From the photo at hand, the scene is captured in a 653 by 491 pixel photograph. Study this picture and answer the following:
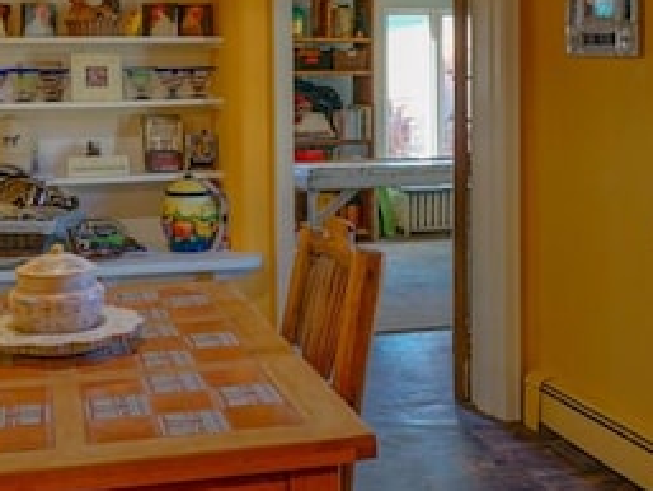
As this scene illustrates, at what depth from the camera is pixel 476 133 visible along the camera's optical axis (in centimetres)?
433

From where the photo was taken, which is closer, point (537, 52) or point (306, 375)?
point (306, 375)

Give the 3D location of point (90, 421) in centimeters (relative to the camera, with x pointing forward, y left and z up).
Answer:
(193, 37, -27)

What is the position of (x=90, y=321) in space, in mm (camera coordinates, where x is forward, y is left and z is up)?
(2438, 464, -149)

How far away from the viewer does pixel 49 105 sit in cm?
392

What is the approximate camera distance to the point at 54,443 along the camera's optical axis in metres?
1.82

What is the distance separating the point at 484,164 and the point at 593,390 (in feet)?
3.00

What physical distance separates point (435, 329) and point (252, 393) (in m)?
3.91

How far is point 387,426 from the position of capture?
432 cm

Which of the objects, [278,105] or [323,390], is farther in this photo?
[278,105]

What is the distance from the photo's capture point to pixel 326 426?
74.1 inches

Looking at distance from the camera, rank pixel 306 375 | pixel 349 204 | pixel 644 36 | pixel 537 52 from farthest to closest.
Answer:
pixel 349 204 → pixel 537 52 → pixel 644 36 → pixel 306 375

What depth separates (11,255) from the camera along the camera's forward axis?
3.76 meters

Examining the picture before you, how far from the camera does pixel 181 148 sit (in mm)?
4103

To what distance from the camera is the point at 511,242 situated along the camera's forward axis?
13.8 ft

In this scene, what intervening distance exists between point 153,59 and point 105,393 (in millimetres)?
2191

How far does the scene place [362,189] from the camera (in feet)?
27.7

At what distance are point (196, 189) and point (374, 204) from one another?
5169 mm

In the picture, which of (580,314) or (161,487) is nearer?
(161,487)

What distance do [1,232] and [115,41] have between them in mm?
717

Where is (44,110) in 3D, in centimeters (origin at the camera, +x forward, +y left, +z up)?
(398, 91, 44)

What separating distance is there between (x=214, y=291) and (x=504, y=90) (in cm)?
155

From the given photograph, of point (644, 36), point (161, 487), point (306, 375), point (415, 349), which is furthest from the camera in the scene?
point (415, 349)
